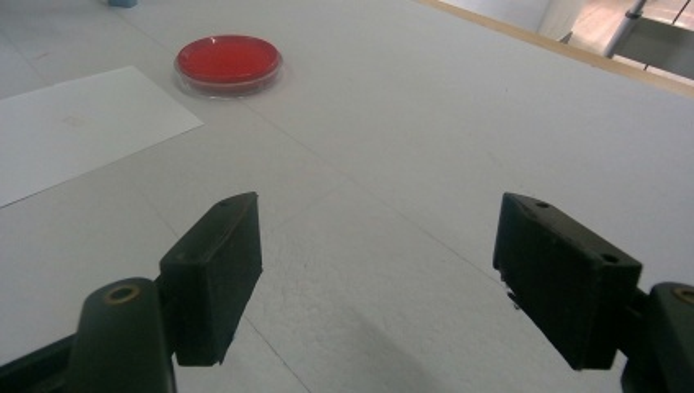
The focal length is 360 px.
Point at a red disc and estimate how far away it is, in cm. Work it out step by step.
Location: (223, 59)
Endpoints: (177, 59), (280, 59)
Apparent size = 280 − 177 = 103 px
Actual size ≈ 7.6 cm
Depth = focal length × actual size / apparent size = 360 × 7.6 / 103 = 26.6 cm
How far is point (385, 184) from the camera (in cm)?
20.5
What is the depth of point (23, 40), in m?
0.294
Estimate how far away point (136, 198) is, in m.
0.183
